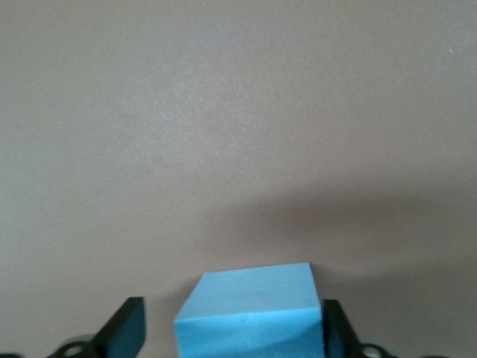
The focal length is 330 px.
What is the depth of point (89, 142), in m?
0.19
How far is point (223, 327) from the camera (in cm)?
13.3
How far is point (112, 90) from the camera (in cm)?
18.6
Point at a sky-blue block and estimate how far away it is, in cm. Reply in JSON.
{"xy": [249, 323], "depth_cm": 13.2}
